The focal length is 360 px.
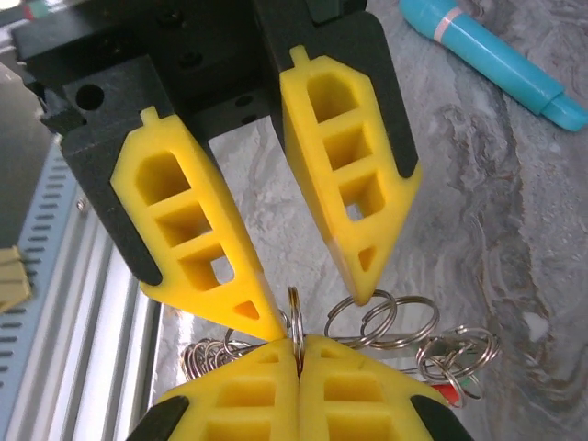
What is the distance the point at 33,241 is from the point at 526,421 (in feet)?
1.38

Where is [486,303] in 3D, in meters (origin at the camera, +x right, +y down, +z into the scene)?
(0.151, 0.065, 0.280)

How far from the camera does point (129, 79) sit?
81 millimetres

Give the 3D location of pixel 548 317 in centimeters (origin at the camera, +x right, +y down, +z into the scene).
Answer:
(19.5, 7.5, 27.4)

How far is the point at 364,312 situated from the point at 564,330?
15.1 centimetres

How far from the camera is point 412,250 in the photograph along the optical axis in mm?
303

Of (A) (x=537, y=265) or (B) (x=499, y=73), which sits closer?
(A) (x=537, y=265)

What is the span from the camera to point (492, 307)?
0.28 metres

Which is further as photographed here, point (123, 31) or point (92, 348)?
point (92, 348)

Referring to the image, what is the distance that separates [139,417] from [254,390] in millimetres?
236

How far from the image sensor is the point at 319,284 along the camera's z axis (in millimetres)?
293

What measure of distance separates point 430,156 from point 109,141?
0.32 m

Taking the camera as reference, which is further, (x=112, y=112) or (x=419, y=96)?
(x=419, y=96)

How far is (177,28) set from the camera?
8.4 cm

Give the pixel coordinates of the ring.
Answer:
[294, 322]

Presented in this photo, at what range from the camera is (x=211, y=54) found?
0.313 feet

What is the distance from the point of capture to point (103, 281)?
0.990 ft

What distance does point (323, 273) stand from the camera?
29.7 centimetres
